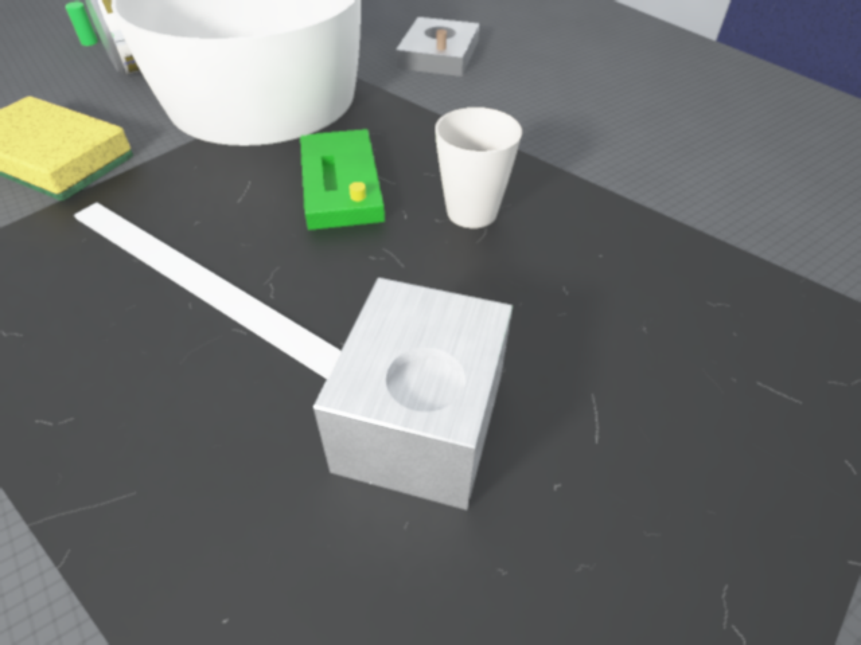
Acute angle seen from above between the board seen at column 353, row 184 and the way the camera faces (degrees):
11
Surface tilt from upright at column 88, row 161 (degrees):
0
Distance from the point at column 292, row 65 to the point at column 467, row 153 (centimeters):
18.0
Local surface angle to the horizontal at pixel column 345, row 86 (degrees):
77
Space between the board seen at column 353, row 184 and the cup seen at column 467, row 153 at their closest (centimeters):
4.5
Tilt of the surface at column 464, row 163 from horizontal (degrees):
83
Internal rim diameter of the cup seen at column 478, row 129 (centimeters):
5.5
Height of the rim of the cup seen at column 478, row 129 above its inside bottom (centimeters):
6.5
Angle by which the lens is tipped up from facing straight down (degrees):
42
